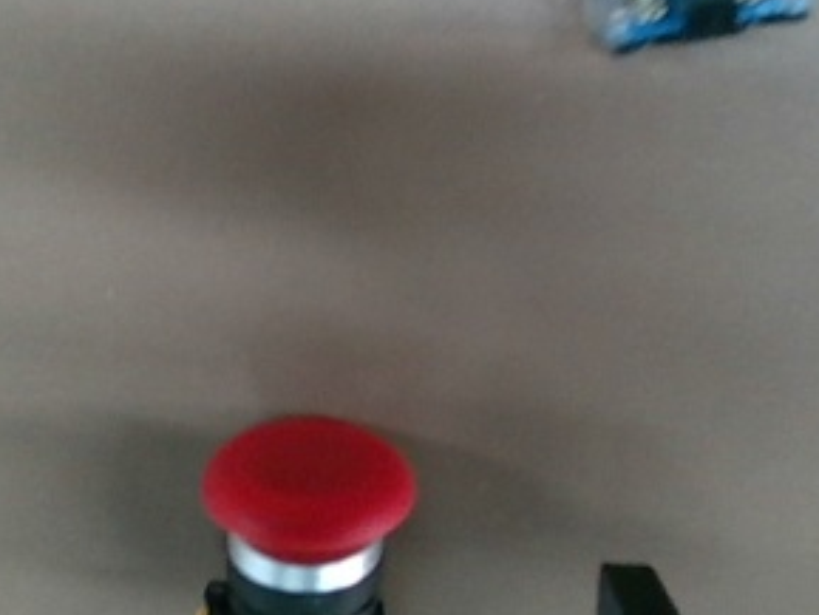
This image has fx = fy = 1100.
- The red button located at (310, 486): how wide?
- 38 mm
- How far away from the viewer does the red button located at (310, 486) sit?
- 196 mm
